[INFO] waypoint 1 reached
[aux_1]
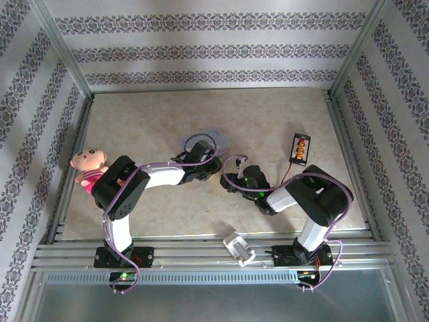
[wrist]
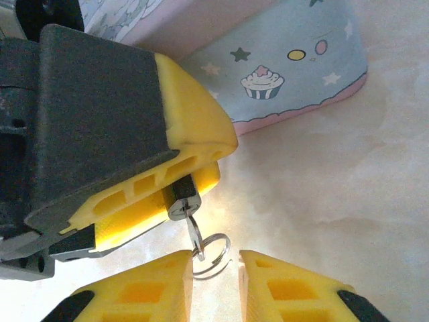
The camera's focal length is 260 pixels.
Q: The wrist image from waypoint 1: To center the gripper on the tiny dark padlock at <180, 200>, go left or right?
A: left
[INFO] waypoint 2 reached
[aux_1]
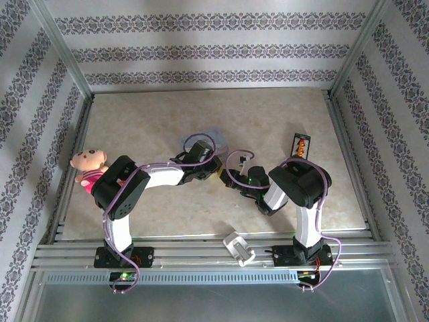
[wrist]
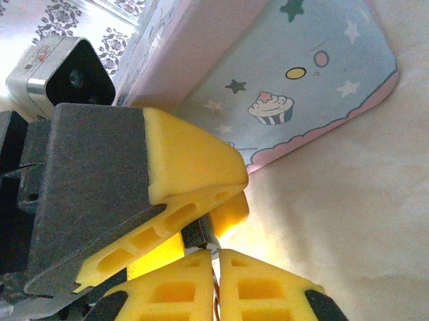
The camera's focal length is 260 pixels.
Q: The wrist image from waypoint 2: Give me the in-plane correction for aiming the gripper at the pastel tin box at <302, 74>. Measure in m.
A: right 0.028 m; up 0.062 m
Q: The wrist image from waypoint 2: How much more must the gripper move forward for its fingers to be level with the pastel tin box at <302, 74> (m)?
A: 0.021 m
